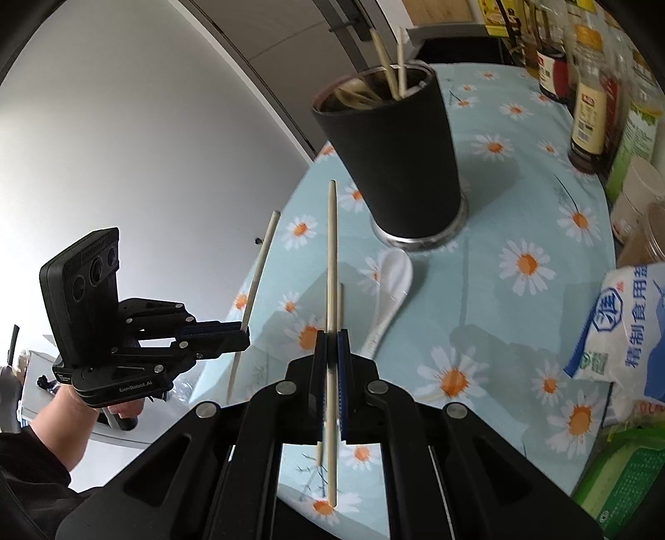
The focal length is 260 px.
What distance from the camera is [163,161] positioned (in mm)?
1031

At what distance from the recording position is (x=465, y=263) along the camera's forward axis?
0.754 ft

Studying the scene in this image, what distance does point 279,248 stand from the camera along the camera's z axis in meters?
0.368

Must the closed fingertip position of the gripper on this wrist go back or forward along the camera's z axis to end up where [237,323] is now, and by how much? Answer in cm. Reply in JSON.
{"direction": "forward", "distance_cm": 5.7}

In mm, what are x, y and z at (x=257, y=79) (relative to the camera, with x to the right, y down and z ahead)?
(-450, -1227, 1202)

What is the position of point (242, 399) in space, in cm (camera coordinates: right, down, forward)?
(-10.8, 15.4, 27.7)

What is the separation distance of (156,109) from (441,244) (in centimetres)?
146.5

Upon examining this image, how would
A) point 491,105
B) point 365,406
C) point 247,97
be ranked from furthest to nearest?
1. point 247,97
2. point 491,105
3. point 365,406

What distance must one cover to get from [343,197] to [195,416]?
338 mm

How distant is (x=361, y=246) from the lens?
0.985ft

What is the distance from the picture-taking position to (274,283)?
1.114ft

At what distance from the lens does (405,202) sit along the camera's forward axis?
21.3cm

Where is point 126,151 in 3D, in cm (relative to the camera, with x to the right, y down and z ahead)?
(-99.9, -61.5, 84.6)

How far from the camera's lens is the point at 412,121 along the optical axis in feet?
0.474

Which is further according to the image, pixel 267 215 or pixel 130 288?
pixel 267 215

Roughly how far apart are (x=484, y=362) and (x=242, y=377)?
27.3 cm

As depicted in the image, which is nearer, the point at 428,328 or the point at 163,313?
the point at 163,313

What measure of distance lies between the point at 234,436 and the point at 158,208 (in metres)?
1.393

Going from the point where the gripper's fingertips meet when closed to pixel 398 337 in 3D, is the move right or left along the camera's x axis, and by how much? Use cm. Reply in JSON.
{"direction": "right", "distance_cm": 6.4}

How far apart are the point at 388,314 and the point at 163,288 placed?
136.9 cm

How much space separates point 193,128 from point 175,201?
43.0cm

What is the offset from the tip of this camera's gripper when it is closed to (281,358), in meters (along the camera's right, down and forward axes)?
(-0.056, 0.058, 0.151)

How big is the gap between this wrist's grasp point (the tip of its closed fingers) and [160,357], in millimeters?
121

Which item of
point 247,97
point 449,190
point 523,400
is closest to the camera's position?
point 523,400

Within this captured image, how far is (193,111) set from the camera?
106.0cm

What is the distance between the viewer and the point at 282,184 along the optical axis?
1733mm

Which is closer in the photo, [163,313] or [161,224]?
[163,313]
